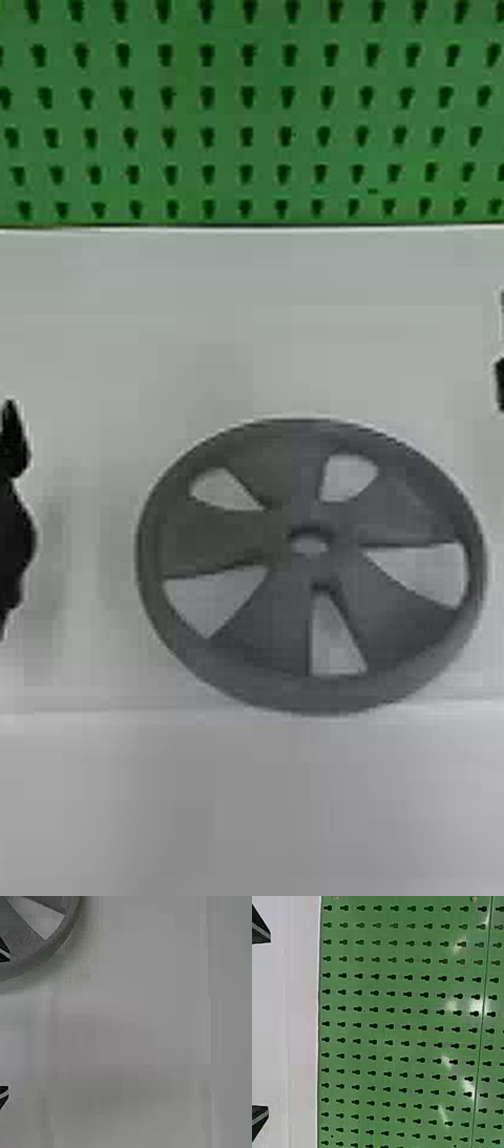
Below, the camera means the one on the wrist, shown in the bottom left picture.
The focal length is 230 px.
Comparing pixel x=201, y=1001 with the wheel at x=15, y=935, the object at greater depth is pixel x=201, y=1001.
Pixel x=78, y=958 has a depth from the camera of 31.9 cm.
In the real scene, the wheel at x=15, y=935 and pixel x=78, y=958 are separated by 8.7 cm, point to point.
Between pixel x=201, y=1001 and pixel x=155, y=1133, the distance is 23.7 cm.
